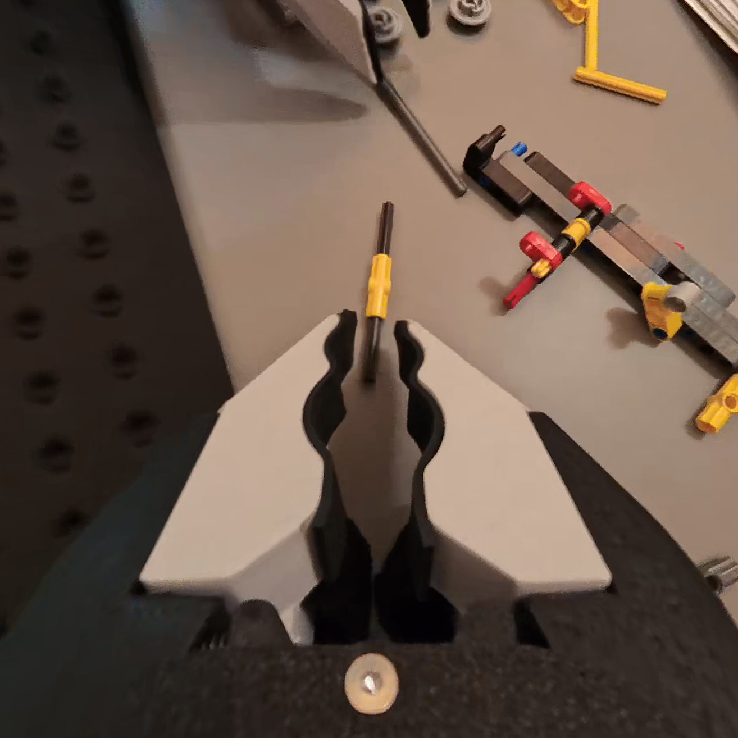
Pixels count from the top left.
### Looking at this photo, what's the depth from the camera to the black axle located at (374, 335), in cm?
I'd say 16.1 cm.

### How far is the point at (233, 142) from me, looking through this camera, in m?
Depth: 0.185 m.

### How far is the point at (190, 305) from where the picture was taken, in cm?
Looks like 15.5 cm.

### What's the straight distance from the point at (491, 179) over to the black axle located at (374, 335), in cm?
Estimated: 7.9 cm.

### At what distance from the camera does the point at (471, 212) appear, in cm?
18.0 cm from the camera.

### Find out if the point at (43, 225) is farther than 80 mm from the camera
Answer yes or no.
Yes

